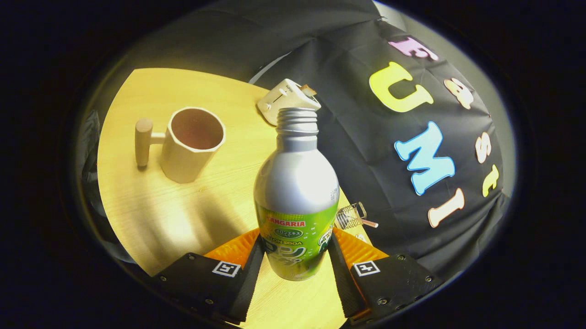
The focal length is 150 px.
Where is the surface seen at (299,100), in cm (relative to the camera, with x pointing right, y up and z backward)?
(0.9, 25.3, -42.2)

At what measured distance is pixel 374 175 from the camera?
0.660 meters

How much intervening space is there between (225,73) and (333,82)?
2.269 ft

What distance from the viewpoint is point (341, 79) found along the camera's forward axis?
63.9cm

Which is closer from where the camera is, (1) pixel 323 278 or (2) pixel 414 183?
(1) pixel 323 278

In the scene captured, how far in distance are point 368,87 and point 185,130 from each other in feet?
2.587

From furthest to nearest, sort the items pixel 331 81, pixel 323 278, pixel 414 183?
pixel 331 81, pixel 414 183, pixel 323 278

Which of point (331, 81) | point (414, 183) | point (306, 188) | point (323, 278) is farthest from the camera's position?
point (331, 81)

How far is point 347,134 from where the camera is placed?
2.256 ft

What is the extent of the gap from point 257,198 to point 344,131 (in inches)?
27.38

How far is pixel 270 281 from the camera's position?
0.201 metres

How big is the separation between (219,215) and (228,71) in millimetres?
1010

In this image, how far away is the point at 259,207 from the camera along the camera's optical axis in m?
0.096

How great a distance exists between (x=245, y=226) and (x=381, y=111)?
0.751m

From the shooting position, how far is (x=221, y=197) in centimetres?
24.7

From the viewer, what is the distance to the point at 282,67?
78.9 cm

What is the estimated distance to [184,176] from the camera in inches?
7.15

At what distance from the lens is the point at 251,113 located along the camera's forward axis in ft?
1.524

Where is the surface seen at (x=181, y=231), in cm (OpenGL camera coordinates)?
(-17.6, -10.7, -16.0)

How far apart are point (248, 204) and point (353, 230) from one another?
17.99 inches

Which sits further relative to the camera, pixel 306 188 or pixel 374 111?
pixel 374 111

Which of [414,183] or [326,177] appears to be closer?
[326,177]

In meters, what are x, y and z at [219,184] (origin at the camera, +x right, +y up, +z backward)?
(-0.146, -0.031, -0.259)
